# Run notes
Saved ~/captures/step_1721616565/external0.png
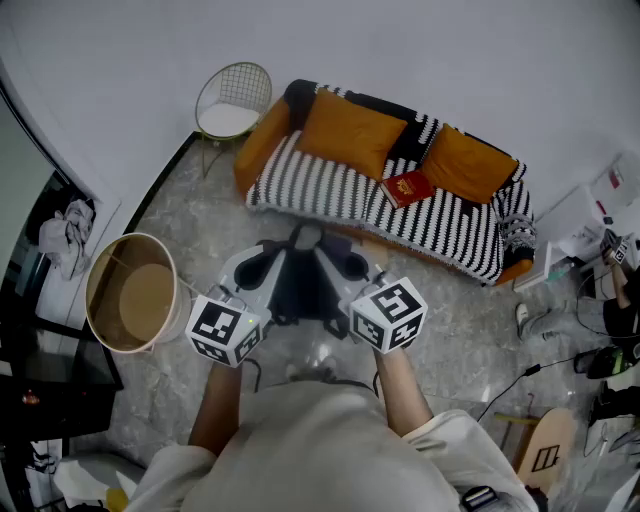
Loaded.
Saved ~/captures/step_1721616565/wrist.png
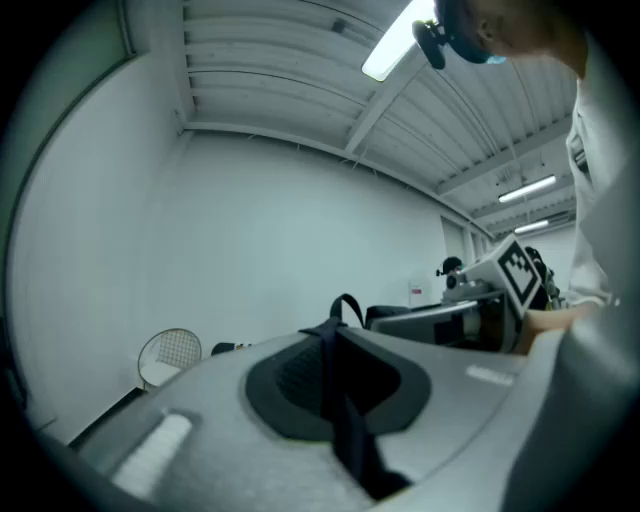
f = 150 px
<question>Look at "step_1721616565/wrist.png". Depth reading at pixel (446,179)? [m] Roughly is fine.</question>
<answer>2.3 m</answer>
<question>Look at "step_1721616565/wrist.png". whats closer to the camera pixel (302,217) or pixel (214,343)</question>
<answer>pixel (214,343)</answer>
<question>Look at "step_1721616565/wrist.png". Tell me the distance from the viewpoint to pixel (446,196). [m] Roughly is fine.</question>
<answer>2.8 m</answer>
